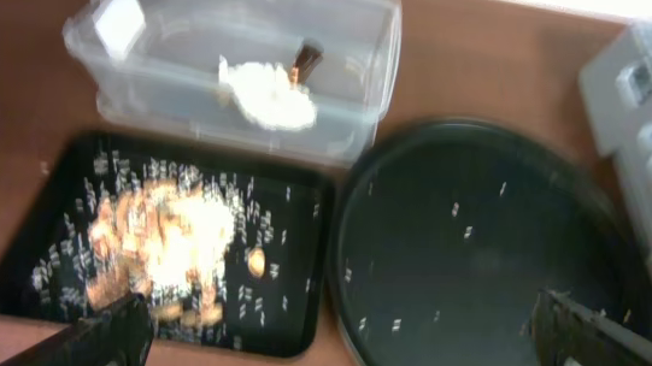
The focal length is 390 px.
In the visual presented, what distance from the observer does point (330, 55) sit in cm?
53.8

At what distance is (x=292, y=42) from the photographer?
21.27 inches

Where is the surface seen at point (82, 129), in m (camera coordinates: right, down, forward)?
(-0.271, -0.060, 0.445)

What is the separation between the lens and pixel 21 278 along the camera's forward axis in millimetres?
356

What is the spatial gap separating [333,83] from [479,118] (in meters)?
0.20

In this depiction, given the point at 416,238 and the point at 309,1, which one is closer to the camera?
the point at 416,238

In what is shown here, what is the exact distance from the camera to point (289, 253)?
40.5 cm

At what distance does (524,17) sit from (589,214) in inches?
14.41

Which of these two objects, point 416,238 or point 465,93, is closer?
point 416,238

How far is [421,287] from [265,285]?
0.16 meters

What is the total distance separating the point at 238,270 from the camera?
1.284ft

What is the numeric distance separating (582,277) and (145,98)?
521 mm

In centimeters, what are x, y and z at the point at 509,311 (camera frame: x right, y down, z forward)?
(19.2, 13.5, 40.2)

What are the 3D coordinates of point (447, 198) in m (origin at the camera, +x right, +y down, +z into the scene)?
(0.143, 0.018, 0.455)

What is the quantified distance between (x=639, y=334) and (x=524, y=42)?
0.44 metres

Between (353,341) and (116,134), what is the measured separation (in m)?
0.33

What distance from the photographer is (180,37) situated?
52.1 cm

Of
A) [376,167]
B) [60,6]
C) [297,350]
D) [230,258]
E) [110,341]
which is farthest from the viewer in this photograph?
[60,6]

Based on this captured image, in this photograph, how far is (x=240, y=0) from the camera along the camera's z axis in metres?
0.51

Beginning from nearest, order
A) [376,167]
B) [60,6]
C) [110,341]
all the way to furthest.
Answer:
[110,341], [376,167], [60,6]

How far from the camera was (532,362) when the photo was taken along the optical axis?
381 mm

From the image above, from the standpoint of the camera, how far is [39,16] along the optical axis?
1.683 feet

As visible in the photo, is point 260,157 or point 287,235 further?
point 260,157
